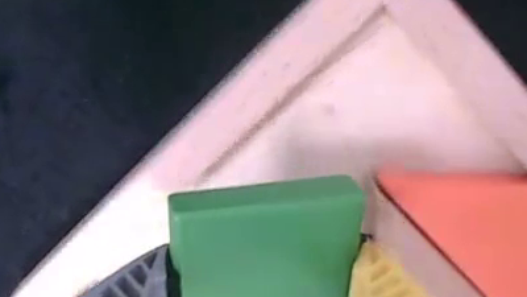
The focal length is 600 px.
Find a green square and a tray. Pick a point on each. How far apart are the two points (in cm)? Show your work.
Green square: at (265, 287), depth ≈ 12.0 cm
Tray: at (211, 147), depth ≈ 13.3 cm
Offset in the image plane ≈ 3.1 cm
Depth offset = 13.3 − 12.0 = 1.3 cm
Distance = √(offset in the image plane² + depth offset²) = √(3.1² + 1.3²) = 3.4 cm
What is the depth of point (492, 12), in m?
0.124
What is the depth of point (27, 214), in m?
0.144
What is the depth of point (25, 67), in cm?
13.2
